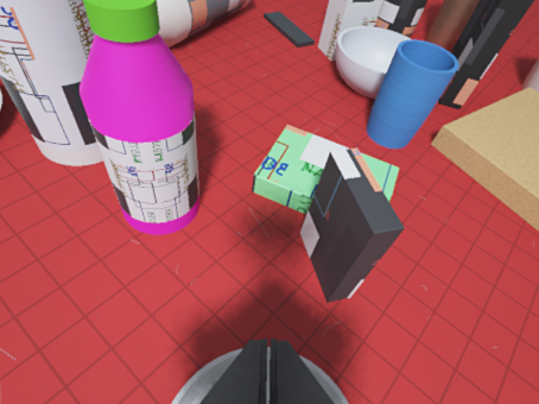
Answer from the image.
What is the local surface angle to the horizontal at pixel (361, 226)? 90 degrees
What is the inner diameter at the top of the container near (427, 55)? 0.047 metres
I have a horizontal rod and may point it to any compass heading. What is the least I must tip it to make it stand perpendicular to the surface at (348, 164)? 90 degrees
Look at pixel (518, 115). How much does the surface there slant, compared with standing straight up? 90 degrees
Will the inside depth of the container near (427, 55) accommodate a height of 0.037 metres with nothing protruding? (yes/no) yes
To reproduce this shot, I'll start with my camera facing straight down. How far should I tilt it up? 40 degrees
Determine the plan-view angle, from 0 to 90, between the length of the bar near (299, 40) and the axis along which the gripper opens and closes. 57 degrees
